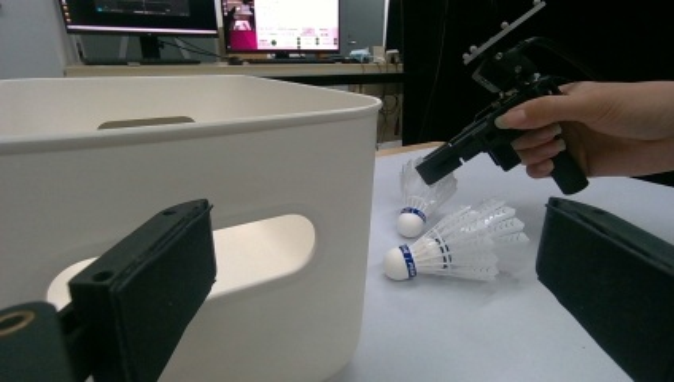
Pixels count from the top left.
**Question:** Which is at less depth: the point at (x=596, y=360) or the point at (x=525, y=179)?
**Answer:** the point at (x=596, y=360)

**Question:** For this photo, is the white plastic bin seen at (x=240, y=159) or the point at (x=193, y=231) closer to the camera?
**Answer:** the point at (x=193, y=231)

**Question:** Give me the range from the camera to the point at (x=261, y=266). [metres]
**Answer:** 0.279 m

